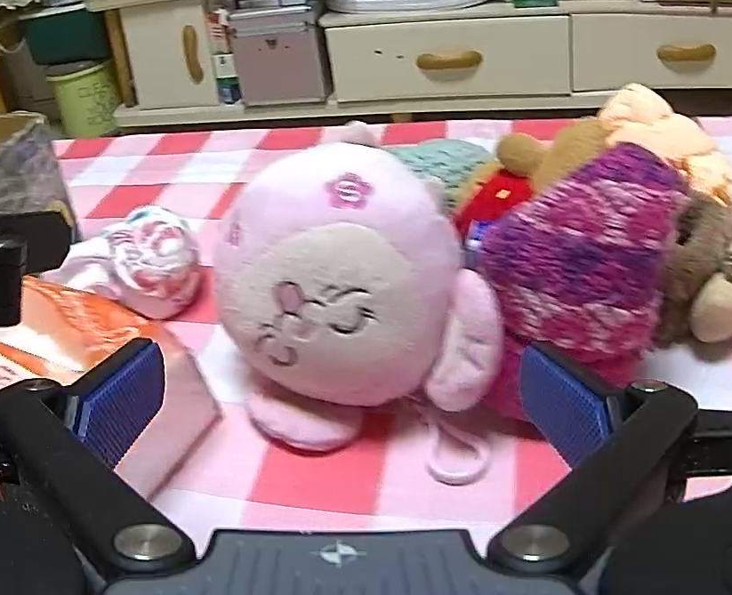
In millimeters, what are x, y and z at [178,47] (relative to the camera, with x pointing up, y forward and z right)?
(551, 1383, -422)

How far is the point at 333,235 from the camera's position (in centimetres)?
21.9

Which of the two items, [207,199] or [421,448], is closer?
[421,448]

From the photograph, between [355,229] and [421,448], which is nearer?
[355,229]

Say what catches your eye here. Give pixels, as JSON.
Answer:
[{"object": "pink plush", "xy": [337, 277]}]

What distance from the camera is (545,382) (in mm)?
113

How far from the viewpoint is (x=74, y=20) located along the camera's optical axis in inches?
55.79

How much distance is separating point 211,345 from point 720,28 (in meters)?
1.284

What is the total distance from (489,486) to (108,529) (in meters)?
0.216

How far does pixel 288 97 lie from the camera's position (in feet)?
4.545

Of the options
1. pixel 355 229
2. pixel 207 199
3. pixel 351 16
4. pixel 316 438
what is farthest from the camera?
pixel 351 16

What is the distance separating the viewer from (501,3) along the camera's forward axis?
1.243 m

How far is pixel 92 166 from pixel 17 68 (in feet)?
4.384

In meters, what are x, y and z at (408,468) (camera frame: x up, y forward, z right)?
(-0.071, 0.269, 0.018)

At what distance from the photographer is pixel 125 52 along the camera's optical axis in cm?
142.8

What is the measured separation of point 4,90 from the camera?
169.0cm

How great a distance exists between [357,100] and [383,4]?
0.210m

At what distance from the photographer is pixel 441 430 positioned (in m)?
0.278
